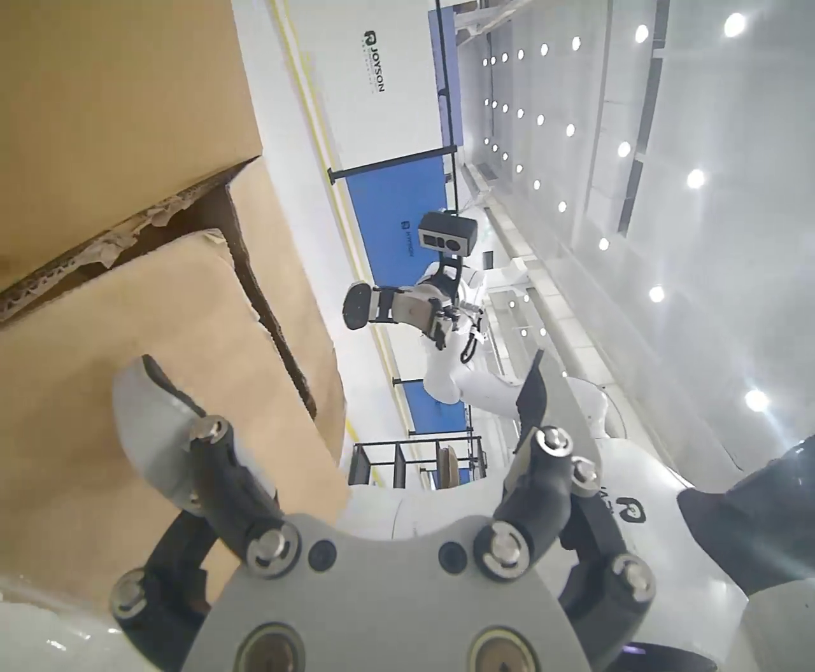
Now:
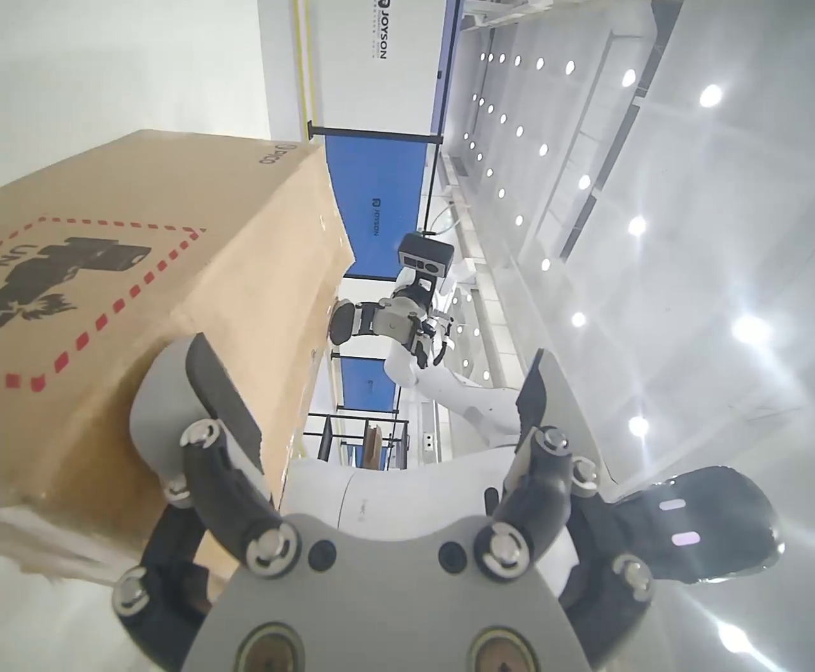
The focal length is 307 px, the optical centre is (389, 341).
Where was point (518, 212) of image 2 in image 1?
[560, 199]
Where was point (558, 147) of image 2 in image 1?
[586, 122]
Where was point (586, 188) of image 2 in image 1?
[628, 155]
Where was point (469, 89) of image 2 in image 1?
[479, 96]
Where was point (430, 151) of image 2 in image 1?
[447, 162]
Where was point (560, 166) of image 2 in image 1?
[593, 140]
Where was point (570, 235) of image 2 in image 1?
[624, 207]
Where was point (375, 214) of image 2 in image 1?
[407, 236]
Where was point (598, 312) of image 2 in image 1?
[678, 281]
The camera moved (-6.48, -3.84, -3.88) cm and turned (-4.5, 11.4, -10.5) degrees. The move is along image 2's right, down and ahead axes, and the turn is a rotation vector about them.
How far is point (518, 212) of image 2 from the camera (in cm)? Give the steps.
In image 1: (560, 199)
Lens distortion: small
Without the rotation = (560, 199) rotated by (4.5, -11.4, 10.5) degrees = (515, 210)
Parallax in x = 515 - 518 = -3 px, too small to triangulate
Depth ≈ 632.3 cm
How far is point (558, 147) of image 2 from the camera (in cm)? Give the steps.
In image 1: (586, 122)
Lens distortion: too large to triangulate
Depth ≈ 511.0 cm
